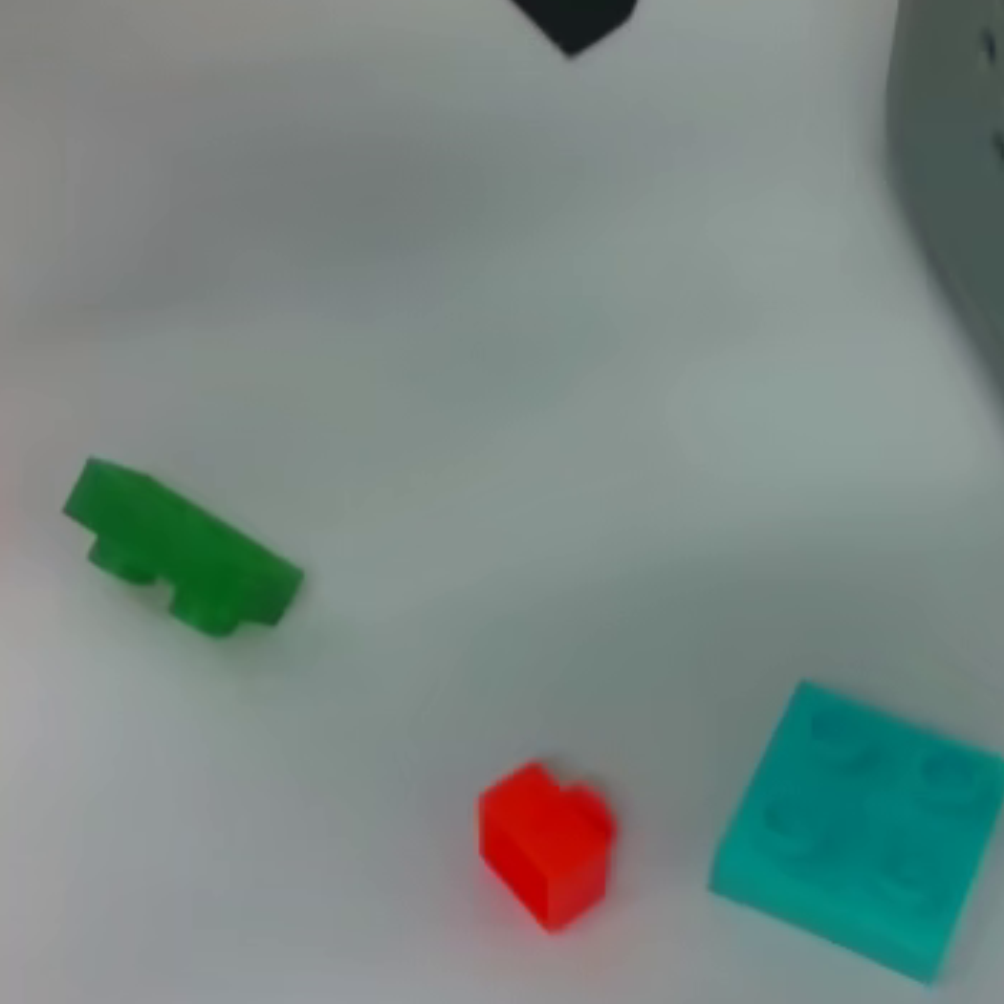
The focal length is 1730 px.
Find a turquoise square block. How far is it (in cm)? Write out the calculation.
Location: (862, 827)
Edges: (750, 785), (977, 875)
Size in pixels = √((977 − 750)² + (875 − 785)²) = 244 px
Physical size ≈ 3.1 cm
Depth = focal length × physical size / size in pixels = 1730 × 3.1 / 244 = 22.0 cm
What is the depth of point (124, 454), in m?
0.275
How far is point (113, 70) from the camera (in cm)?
33.2
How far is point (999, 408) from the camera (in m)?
0.283
